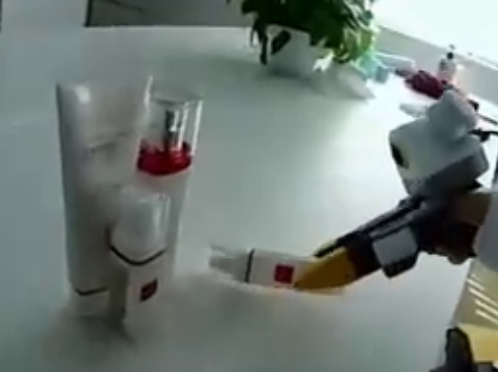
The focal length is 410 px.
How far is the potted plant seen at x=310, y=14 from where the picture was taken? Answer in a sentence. From the viewpoint of this photo, the potted plant seen at x=310, y=14 is 98.7 centimeters away.
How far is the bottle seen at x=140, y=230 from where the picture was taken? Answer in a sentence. From the viewpoint of this photo, the bottle seen at x=140, y=230 is 23.6 centimeters away.
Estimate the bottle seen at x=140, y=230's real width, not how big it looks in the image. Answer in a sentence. To fit around the bottle seen at x=140, y=230, the fingers should spread 3.5 centimeters.
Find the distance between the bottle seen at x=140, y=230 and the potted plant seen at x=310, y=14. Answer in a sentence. The straight-line distance between the bottle seen at x=140, y=230 and the potted plant seen at x=310, y=14 is 89.0 centimeters.
